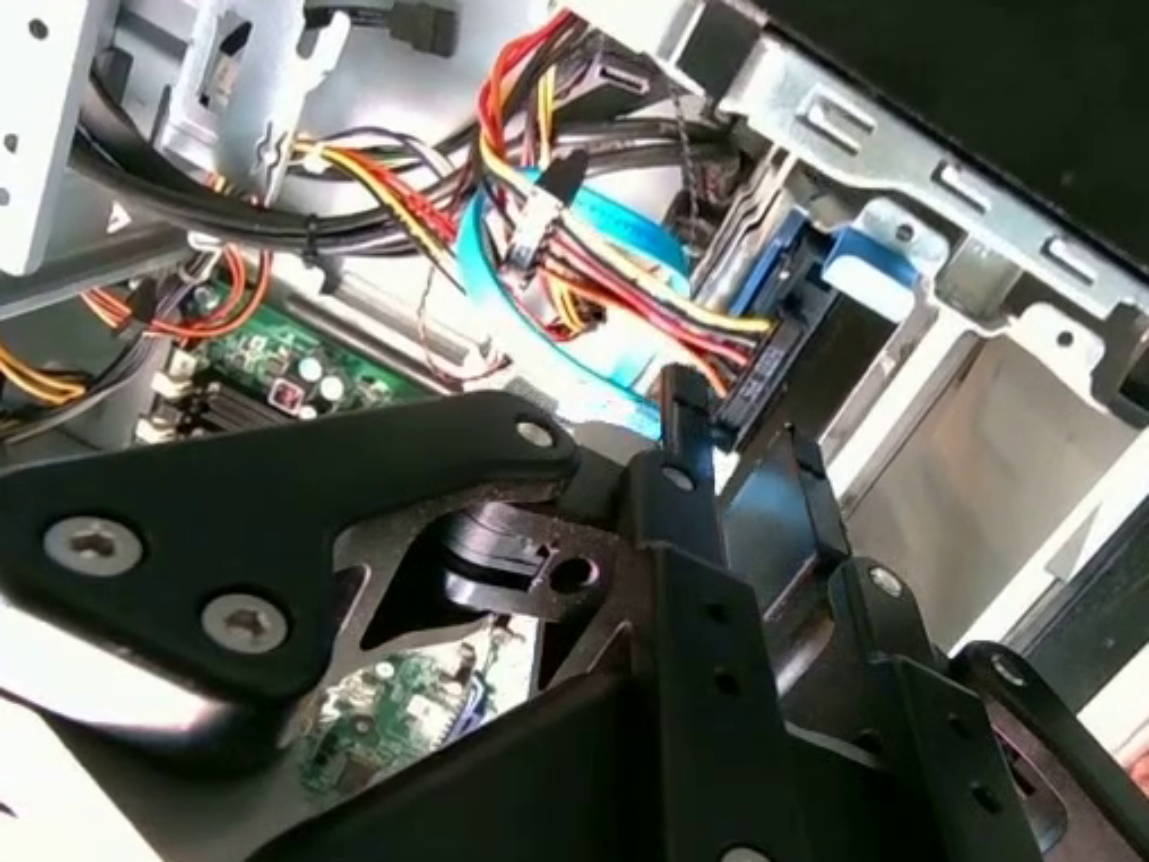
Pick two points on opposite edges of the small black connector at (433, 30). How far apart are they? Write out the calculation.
Actual span ≈ 2.1 cm
Edges: (390, 20), (458, 36)
Span in the image = sqrt((458 - 390)^2 + (36 - 20)^2) = 70 px
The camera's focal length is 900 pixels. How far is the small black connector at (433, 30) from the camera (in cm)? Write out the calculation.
Depth = focal length * actual span / span in the image = 900 * 2.1 / 70 = 27.0 cm
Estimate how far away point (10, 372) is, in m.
0.274
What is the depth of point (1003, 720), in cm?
11.4
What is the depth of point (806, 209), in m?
0.167
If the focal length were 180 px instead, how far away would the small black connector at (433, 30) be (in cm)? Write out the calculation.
Depth = focal length * actual span / span in the image = 180 * 2.1 / 70 = 5.4 cm
